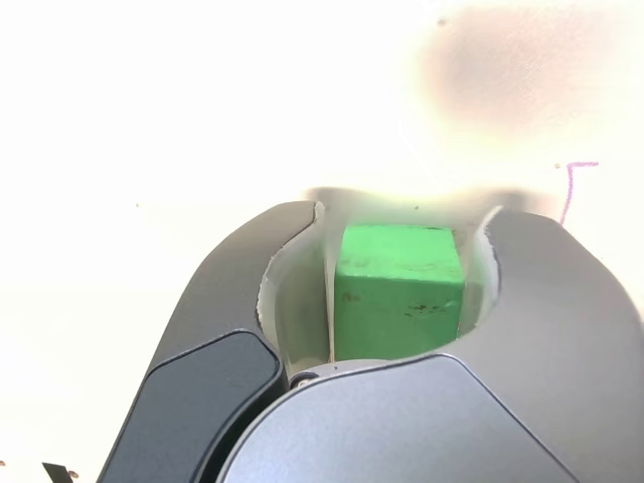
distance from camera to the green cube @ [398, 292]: 4.8 in
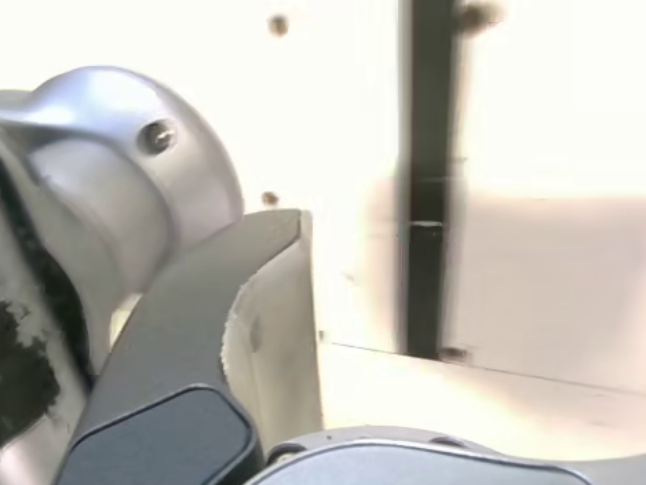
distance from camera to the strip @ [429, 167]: 7.6 in
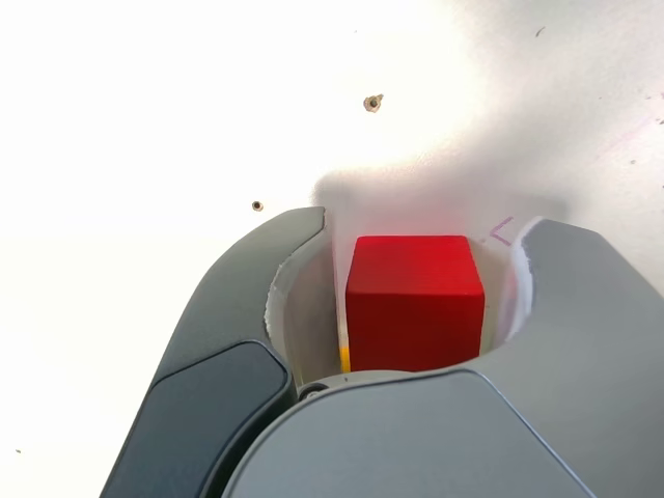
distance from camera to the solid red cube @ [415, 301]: 4.6 in
